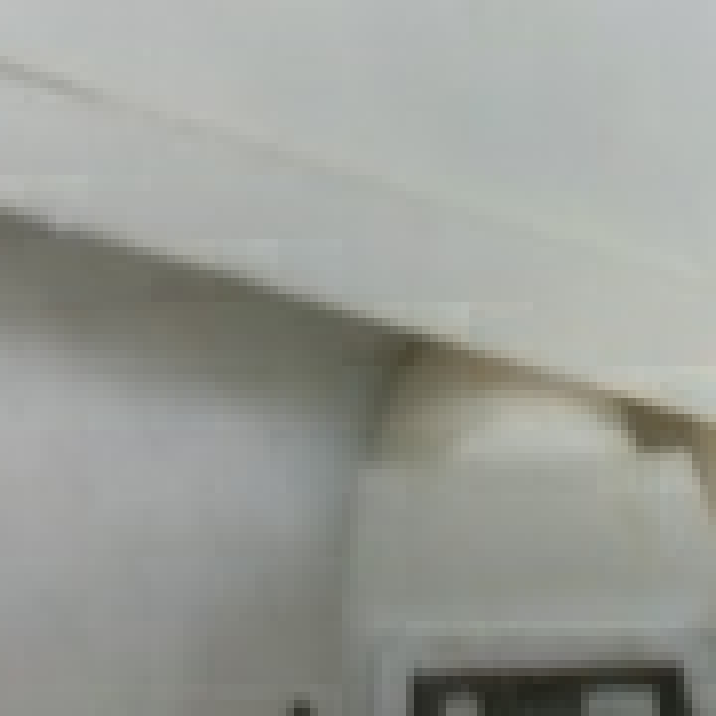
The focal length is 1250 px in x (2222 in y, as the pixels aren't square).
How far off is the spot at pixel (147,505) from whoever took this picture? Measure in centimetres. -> 14.6 centimetres from the camera.
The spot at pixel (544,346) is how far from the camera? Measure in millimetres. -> Maybe 114 millimetres.
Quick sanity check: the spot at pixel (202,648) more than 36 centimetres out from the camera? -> no
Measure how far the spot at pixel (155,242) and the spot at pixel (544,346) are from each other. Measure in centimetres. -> Somewhere around 3.6 centimetres.
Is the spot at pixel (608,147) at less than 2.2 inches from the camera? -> no
